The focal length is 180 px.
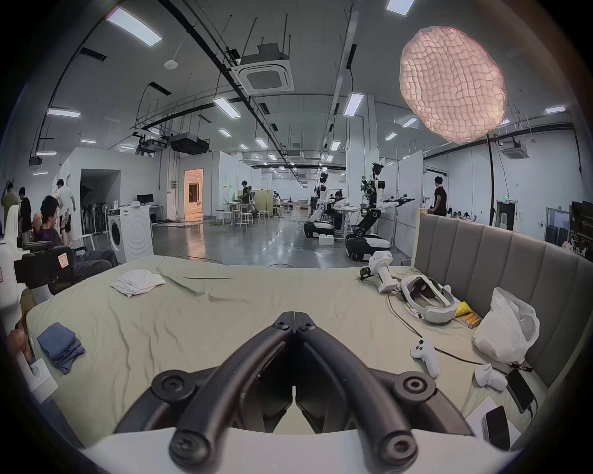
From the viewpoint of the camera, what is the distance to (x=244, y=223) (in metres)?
5.787

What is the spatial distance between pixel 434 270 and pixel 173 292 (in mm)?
1295

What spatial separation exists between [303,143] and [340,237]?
5.252 metres

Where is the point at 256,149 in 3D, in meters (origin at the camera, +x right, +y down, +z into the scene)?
(-1.785, -3.906, 7.022)

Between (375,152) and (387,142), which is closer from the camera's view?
(375,152)

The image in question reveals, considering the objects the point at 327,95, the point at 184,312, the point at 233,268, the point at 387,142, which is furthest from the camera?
the point at 387,142

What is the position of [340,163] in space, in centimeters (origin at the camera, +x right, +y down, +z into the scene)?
(183.5, -309.7, 679.1)

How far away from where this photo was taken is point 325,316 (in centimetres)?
56.1

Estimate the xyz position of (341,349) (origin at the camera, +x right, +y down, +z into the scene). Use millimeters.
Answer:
(20, 50, 67)

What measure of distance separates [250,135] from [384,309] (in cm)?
793.8

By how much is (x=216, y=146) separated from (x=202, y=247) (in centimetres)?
583.3

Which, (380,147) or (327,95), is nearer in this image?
(327,95)

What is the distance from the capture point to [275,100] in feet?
17.191

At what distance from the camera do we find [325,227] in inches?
154.29

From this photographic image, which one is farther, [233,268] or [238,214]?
[238,214]

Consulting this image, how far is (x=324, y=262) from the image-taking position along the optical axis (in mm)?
2514

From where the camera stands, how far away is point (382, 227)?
3.881 meters

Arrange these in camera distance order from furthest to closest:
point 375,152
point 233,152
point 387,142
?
point 233,152 → point 387,142 → point 375,152

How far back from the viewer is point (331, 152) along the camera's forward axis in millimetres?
6790

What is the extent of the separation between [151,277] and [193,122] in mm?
7544

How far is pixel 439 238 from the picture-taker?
725mm

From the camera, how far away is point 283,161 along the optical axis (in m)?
7.236

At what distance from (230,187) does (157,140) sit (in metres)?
3.900
